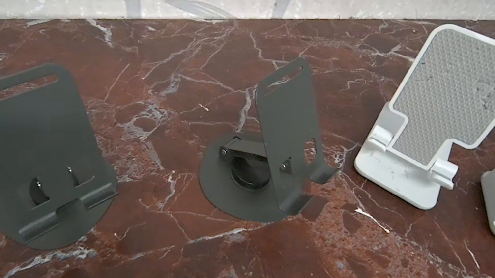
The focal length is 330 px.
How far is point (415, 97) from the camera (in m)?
0.252
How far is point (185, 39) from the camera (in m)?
0.389
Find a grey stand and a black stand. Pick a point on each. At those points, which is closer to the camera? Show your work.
Grey stand: at (31, 135), depth ≈ 18.3 cm
Black stand: at (254, 168), depth ≈ 26.5 cm
Depths: 18.3 < 26.5
Answer: grey stand
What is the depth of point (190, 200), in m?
0.250
